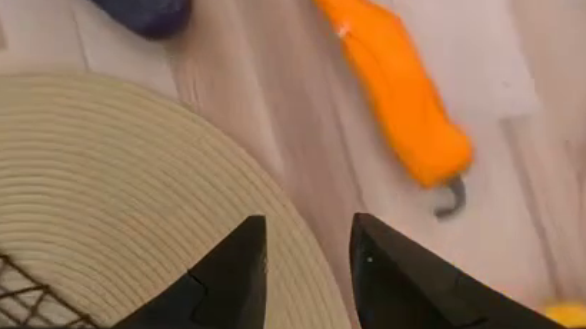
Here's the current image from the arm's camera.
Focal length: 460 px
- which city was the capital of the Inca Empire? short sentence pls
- Cusco was the capital of the Inca Empire.
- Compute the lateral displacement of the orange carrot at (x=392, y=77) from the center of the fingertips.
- right: 4.8cm
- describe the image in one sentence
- A blurry close view of a light wood surface with a round beige ridged mat, an orange elongated item with a dark hooked end, a dark item at the top, a bit of yellow at the lower right, part of a black wire rack, and two black gripper fingers at the bottom.
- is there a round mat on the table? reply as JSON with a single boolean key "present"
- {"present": true}
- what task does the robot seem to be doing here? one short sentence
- It seems to be moving its gripper over a table to pick up or place one of the items, though it isn't holding anything visible yet.
